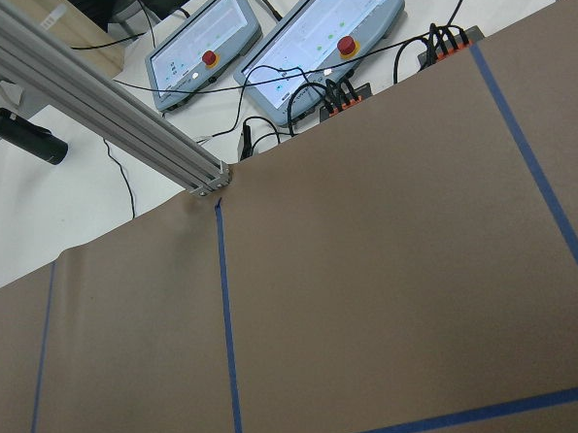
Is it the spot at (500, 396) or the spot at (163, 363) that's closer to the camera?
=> the spot at (500, 396)
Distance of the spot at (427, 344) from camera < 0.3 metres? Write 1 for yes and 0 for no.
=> 0
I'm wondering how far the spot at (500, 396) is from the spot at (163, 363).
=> 0.422 metres
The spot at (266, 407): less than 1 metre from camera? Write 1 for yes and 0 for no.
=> 1
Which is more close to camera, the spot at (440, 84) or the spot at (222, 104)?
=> the spot at (440, 84)
